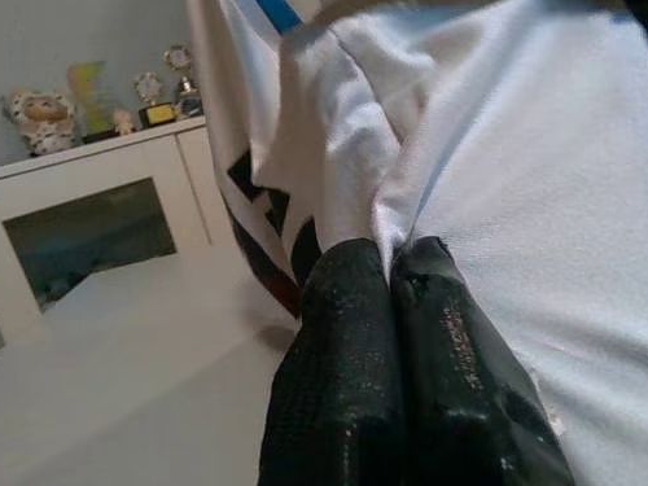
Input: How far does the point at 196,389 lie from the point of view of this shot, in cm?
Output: 35.8 centimetres.
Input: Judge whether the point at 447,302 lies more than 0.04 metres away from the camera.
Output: yes
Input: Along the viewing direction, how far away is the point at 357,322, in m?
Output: Maybe 0.067 metres.
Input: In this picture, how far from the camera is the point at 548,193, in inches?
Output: That's 4.4 inches.
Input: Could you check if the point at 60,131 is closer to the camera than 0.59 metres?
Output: no
